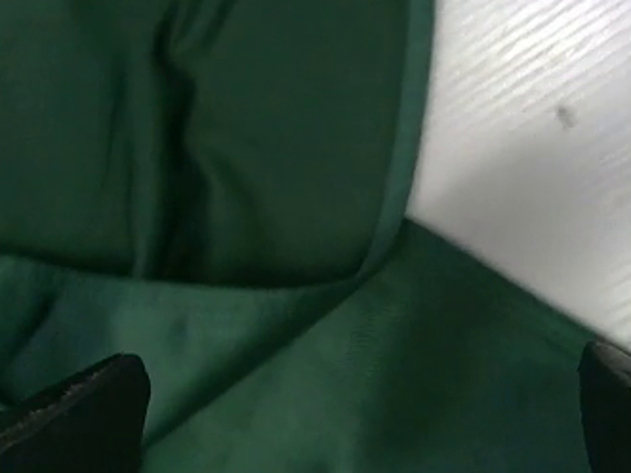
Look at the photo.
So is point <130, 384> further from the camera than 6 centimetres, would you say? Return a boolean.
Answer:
True
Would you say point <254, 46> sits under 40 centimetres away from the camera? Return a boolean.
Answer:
True
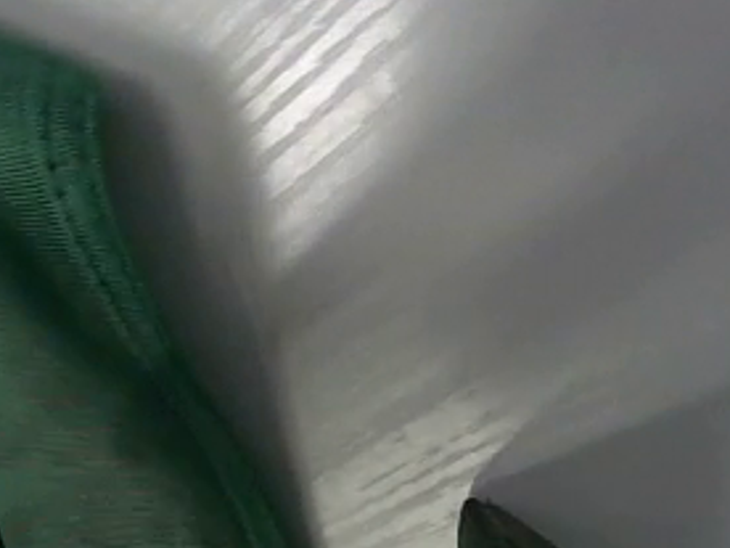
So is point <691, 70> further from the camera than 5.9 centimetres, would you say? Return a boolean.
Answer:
True
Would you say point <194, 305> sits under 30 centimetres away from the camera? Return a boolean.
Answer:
True
